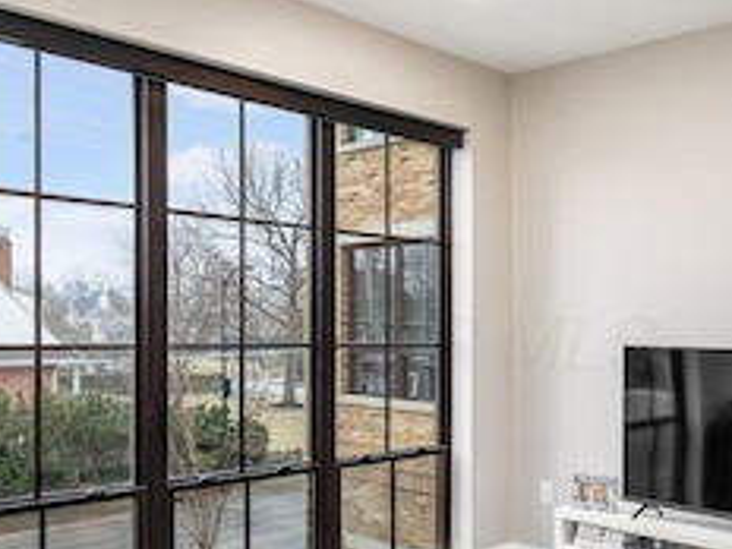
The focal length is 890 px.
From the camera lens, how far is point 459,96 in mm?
4459

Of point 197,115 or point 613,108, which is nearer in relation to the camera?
point 197,115

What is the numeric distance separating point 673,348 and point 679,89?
3.91 feet

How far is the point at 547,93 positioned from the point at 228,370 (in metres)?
2.19

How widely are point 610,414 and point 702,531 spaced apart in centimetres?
83

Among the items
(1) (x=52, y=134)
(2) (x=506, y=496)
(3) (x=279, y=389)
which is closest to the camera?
(1) (x=52, y=134)

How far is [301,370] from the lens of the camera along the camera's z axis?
12.8ft

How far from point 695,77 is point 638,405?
4.88 ft

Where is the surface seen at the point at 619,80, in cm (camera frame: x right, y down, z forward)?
(122, -91, 423)

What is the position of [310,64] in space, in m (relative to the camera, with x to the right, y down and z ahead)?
(-0.21, -0.85, 3.82)

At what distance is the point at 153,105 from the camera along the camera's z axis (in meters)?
3.43

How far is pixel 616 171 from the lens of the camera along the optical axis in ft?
13.8

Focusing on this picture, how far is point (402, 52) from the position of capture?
13.8ft

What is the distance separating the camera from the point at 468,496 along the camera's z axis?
4398 millimetres

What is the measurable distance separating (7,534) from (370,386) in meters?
1.70

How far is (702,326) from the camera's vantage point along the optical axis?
12.5 feet

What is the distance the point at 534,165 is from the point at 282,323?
165 cm

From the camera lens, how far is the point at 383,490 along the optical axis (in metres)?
4.21

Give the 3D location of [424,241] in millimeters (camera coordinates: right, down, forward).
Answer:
(307, -152, 4463)

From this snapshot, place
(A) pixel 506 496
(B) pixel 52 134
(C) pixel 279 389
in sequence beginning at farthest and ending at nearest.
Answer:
1. (A) pixel 506 496
2. (C) pixel 279 389
3. (B) pixel 52 134

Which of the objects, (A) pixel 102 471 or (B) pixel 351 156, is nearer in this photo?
(A) pixel 102 471

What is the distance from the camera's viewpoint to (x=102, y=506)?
127 inches

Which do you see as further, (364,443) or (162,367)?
(364,443)
